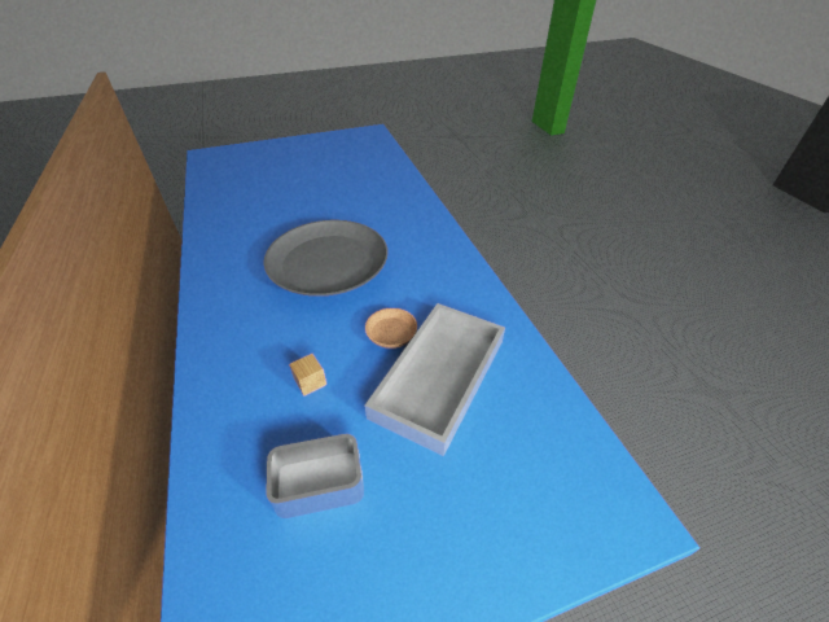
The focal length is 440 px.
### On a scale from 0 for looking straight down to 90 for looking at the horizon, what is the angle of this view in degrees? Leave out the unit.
45

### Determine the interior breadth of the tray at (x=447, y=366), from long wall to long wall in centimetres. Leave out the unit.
11.8

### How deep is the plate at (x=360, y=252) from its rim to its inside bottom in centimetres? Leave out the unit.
2.2

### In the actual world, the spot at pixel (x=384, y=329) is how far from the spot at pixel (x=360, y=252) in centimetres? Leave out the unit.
24.7

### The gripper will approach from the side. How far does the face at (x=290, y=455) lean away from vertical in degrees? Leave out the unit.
1

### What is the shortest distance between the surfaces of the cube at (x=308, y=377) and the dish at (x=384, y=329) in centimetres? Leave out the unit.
10.5

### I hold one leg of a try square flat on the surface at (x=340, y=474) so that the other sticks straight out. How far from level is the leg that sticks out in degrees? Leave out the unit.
90

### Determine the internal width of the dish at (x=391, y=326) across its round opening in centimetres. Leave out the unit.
9.0

